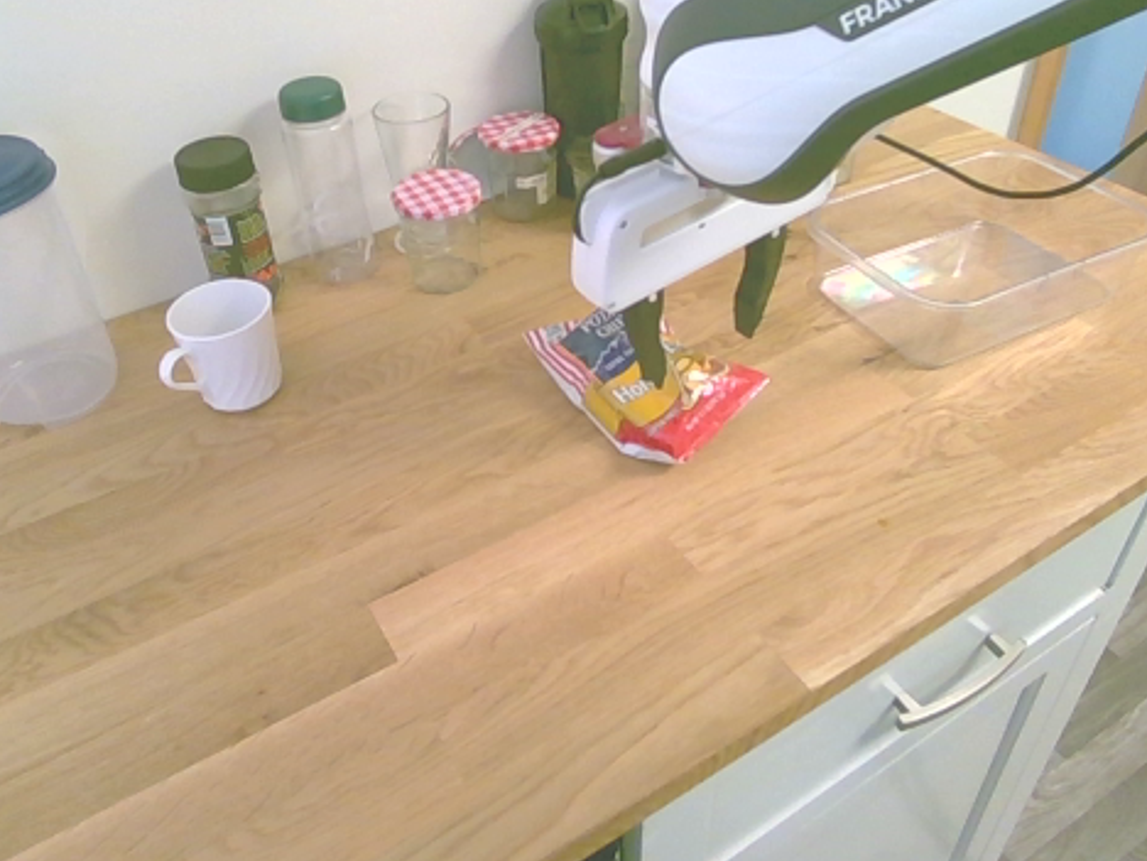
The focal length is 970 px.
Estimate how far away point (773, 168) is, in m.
0.41
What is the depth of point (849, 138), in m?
0.39
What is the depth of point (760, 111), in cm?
40.0
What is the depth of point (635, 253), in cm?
58.2
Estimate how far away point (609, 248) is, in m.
0.57
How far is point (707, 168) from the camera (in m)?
0.43
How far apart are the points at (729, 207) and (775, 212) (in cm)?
4.7
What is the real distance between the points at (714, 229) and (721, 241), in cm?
1.4
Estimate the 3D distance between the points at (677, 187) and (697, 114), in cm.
15.5
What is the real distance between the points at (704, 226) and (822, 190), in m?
0.11
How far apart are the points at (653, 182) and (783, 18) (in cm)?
19.2
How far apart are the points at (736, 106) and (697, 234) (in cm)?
20.4
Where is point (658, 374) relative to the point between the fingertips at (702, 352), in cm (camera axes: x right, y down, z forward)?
-3.7, 1.5, -3.2
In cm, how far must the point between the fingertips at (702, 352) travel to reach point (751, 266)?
7.2
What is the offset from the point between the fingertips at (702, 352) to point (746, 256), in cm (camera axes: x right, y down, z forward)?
2.6, -6.8, -2.5
